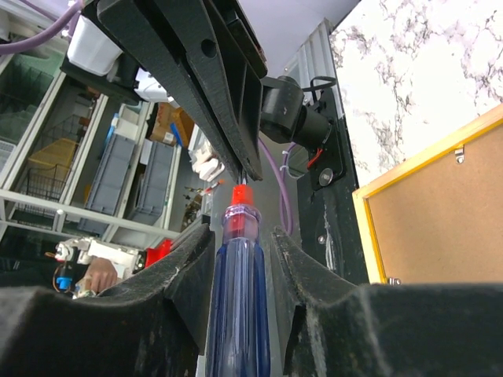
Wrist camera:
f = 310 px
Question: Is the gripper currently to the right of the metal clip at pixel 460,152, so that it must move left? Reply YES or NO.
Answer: NO.

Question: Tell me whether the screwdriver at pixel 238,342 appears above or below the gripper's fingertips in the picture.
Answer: Below.

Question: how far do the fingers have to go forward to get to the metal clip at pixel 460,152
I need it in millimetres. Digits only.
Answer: 150

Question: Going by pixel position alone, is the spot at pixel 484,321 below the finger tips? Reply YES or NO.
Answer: YES.

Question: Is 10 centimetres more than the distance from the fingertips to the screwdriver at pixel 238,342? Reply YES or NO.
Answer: YES.

